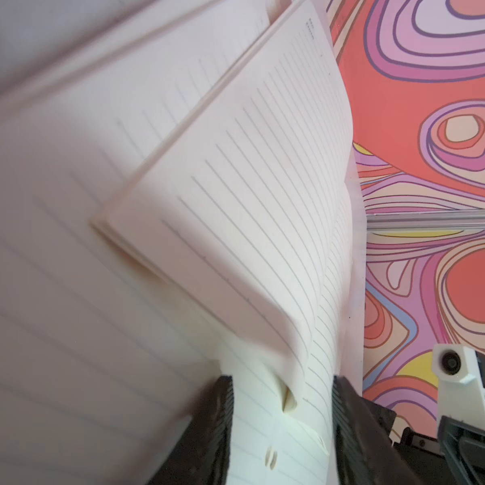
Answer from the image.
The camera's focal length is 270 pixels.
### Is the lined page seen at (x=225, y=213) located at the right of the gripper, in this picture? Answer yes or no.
no

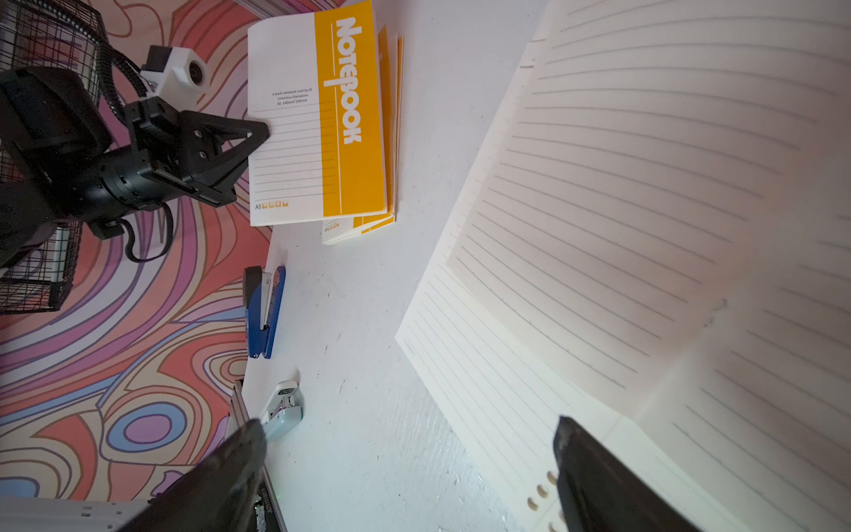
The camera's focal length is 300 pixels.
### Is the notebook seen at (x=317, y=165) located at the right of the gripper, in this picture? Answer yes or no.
no

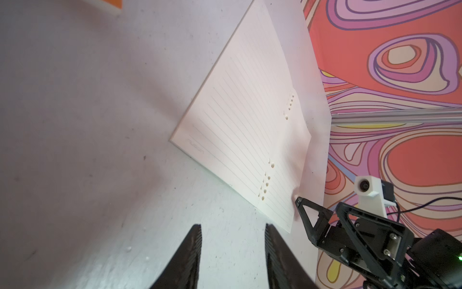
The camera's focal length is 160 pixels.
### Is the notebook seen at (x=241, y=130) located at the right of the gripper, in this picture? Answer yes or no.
yes

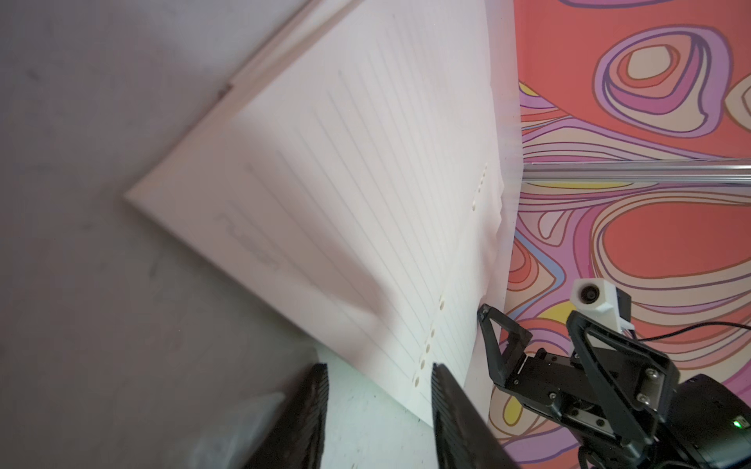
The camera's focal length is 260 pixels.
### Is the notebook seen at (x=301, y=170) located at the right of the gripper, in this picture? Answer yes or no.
no

